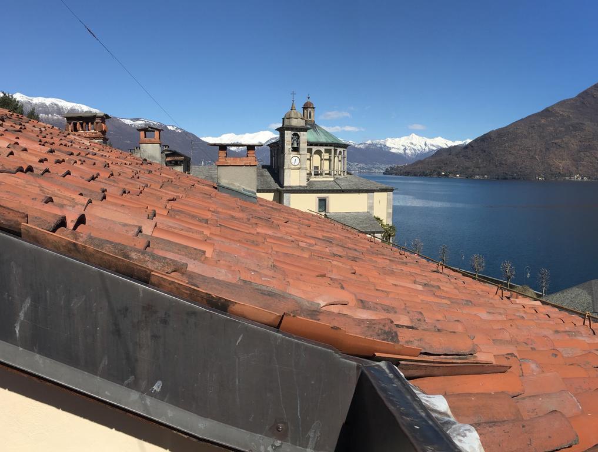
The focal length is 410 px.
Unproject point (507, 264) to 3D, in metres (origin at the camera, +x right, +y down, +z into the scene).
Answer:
(19.25, 3.55, 37.62)

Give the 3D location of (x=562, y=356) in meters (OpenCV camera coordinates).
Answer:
(2.28, 1.13, 3.53)

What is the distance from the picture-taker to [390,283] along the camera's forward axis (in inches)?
167

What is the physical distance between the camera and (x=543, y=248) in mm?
58719

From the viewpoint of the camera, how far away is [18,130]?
5945mm

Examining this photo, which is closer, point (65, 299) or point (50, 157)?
point (65, 299)

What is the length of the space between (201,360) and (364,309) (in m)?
1.43

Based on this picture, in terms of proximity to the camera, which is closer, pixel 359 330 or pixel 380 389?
pixel 380 389

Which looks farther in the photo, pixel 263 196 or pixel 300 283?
pixel 263 196

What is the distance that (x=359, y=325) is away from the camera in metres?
2.21

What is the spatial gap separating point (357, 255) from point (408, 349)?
3.32 m

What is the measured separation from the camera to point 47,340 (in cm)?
166

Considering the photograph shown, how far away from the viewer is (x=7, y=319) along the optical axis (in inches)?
65.1

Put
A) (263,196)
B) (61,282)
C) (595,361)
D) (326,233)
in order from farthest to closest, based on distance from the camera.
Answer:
(263,196)
(326,233)
(595,361)
(61,282)

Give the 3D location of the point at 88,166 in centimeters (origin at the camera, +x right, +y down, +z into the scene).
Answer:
(-254, -71, 491)

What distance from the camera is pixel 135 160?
345 inches

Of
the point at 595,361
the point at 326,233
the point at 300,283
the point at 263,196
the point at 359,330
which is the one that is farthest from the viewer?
the point at 263,196

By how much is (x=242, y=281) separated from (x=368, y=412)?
1.10 metres

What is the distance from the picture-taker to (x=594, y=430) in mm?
2443

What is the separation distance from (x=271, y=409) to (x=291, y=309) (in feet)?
1.67

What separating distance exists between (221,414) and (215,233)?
220 centimetres

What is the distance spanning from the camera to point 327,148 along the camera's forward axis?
48312mm

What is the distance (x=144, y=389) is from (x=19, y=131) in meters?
5.68
